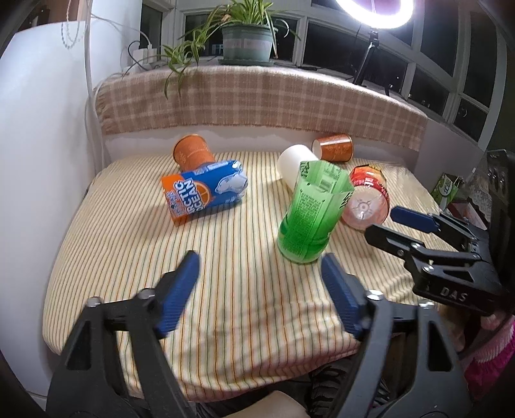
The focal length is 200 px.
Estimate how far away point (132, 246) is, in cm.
22.9
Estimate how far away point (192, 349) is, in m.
0.15
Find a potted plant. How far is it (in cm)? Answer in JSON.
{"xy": [253, 34], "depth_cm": 33.8}
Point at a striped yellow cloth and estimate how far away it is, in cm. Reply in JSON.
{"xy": [260, 321], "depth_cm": 18.2}
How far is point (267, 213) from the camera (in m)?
0.30
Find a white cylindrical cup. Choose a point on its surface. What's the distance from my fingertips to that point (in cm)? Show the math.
Where the fingertips would meet: pixel (257, 254), depth: about 13.1 cm
White cylindrical cup: pixel (288, 163), depth: about 31.8 cm
Ahead = object depth - fingertip depth = 31.8 - 13.1 = 18.7 cm
Right of the fingertips: about 5.1 cm
Down from the fingertips: about -10.0 cm
Distance = sqrt(ahead^2 + right^2 + down^2) = sqrt(18.7^2 + 5.1^2 + (-10.0)^2) = 21.8 cm
